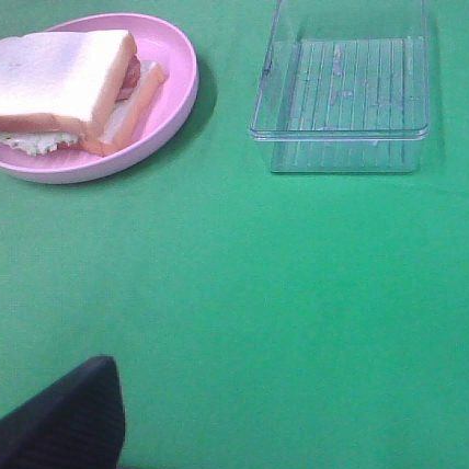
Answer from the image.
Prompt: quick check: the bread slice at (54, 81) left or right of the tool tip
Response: left

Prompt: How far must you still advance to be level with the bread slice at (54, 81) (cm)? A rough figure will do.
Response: 39 centimeters

